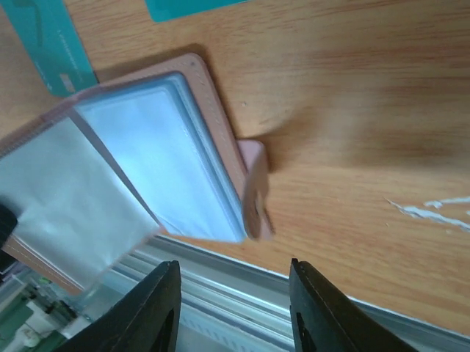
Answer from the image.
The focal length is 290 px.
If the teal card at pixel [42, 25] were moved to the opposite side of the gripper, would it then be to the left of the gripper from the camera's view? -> no
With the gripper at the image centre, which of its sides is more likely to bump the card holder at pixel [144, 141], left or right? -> left
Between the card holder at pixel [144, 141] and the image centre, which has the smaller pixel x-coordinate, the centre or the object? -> the object
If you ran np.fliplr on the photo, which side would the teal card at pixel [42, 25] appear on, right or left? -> right
